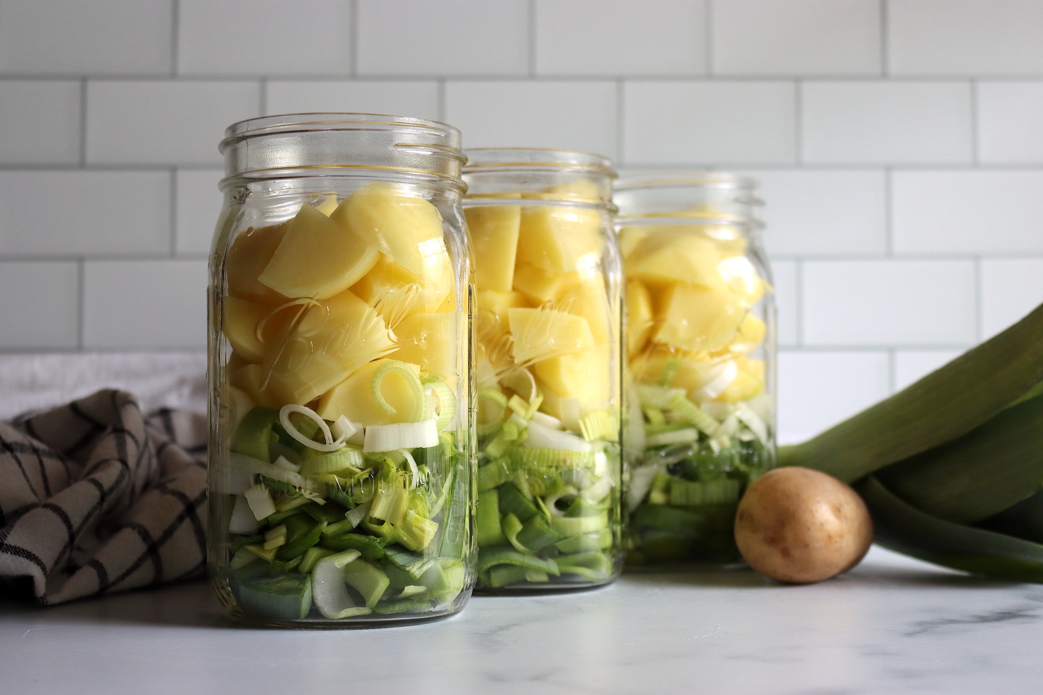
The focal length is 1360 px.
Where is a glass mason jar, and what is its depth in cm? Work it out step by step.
Position in the image: (341, 373)
Edge pixels: (341, 114), (341, 623)
Apparent size = 623 - 114 = 509 px
True size ~ 17.6 cm
Depth = focal length * true size / apparent size = 1360 * 17.6 / 509 = 47.0 cm
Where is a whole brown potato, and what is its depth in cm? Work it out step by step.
Position in the image: (802, 526)
Edge pixels: (735, 519), (872, 533)
Apparent size = sqrt((872 - 735)**2 + (533 - 519)**2) = 138 px
True size ~ 5.5 cm
Depth = focal length * true size / apparent size = 1360 * 5.5 / 138 = 54.2 cm
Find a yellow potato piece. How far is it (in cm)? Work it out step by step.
Position in the image: (317, 258)
Edge pixels: (257, 278), (374, 246)
Apparent size = sqrt((374 - 257)**2 + (278 - 246)**2) = 121 px
True size ~ 4.1 cm
Depth = focal length * true size / apparent size = 1360 * 4.1 / 121 = 46.1 cm
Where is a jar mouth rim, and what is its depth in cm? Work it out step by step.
Position in the image: (343, 124)
Edge pixels: (228, 126), (458, 131)
Apparent size = sqrt((458 - 228)**2 + (131 - 126)**2) = 230 px
True size ~ 8.2 cm
Depth = focal length * true size / apparent size = 1360 * 8.2 / 230 = 48.5 cm
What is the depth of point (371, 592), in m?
0.466
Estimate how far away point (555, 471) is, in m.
0.527
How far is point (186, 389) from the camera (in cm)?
80.4
